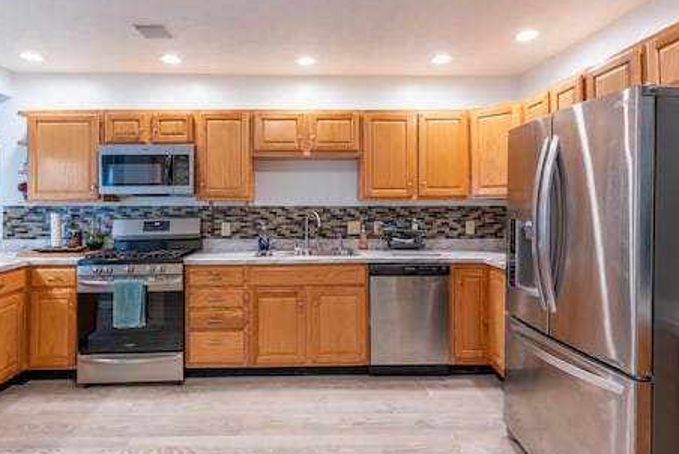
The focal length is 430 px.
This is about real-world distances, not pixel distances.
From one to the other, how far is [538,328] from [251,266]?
6.51ft

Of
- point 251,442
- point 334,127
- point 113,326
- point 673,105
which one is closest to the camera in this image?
point 673,105

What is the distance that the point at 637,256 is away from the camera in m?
1.62

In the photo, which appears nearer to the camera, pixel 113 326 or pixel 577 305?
pixel 577 305

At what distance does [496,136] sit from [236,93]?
2254 mm

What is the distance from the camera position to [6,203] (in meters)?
3.68

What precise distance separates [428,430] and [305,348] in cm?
112

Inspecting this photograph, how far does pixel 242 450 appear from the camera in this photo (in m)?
2.29

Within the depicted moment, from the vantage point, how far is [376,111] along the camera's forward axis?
377 centimetres

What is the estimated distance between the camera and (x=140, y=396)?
2939mm

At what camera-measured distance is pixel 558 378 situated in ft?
6.57

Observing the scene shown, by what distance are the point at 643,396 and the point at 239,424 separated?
2012 millimetres

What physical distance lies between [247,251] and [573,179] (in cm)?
268

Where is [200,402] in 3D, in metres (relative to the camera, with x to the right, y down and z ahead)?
(-0.95, 1.18, 2.87)

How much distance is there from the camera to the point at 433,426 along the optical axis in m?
2.63

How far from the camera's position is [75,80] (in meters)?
3.69

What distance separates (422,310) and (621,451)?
5.93ft

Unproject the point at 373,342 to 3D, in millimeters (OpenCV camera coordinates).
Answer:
(250, 888, 3379)

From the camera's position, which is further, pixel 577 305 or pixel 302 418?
pixel 302 418

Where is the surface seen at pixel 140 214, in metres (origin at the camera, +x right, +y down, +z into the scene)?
(-1.79, -0.11, 3.76)

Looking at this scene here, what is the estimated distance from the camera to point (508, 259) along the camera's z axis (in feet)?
8.09

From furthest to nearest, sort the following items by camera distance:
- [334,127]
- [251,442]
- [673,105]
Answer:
1. [334,127]
2. [251,442]
3. [673,105]

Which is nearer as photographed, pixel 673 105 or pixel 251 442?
pixel 673 105
